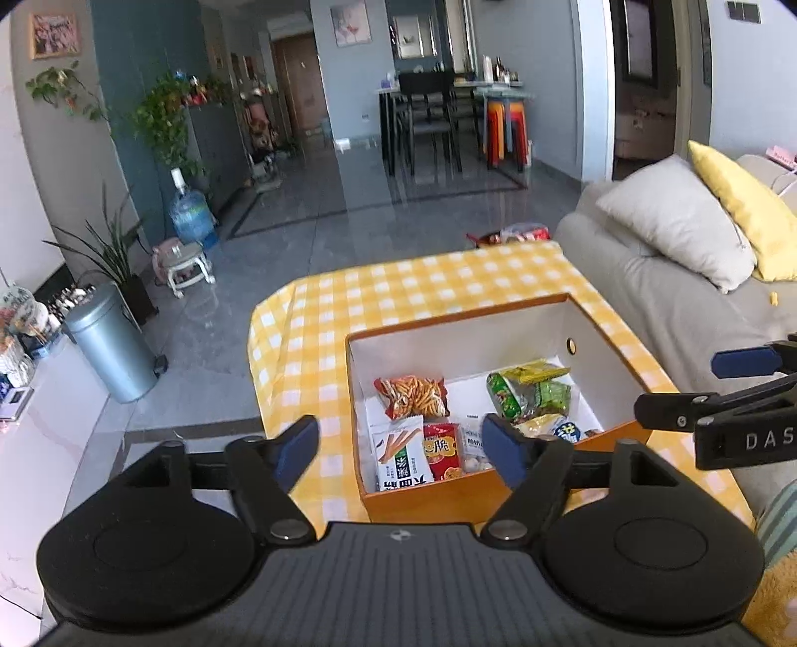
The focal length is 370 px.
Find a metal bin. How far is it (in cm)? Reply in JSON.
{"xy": [112, 343], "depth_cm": 100.3}
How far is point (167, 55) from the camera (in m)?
1.904
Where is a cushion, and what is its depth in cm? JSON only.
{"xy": [673, 218], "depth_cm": 65.0}
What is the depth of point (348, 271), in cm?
79.4
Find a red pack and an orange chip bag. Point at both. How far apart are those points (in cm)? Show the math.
Red pack: at (442, 449), depth: about 39.8 cm
Orange chip bag: at (411, 395), depth: about 43.4 cm
Gap in the image plane: about 6.5 cm
Depth gap = 43.4 - 39.8 = 3.6 cm
Distance = sqrt(gap in the image plane^2 + depth gap^2) = sqrt(6.5^2 + 3.6^2) = 7.4 cm
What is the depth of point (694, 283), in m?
0.612
